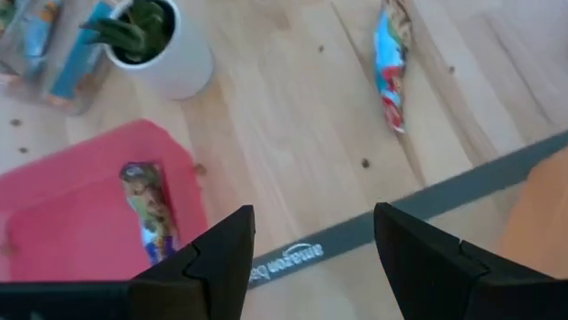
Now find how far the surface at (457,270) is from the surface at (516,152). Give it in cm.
about 24.8 cm
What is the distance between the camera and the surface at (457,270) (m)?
about 0.061 m
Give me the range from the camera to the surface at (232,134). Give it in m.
about 0.304 m
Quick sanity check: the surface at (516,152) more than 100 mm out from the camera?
yes
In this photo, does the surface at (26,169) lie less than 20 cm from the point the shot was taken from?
no
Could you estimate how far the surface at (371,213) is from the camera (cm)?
about 26.1 cm
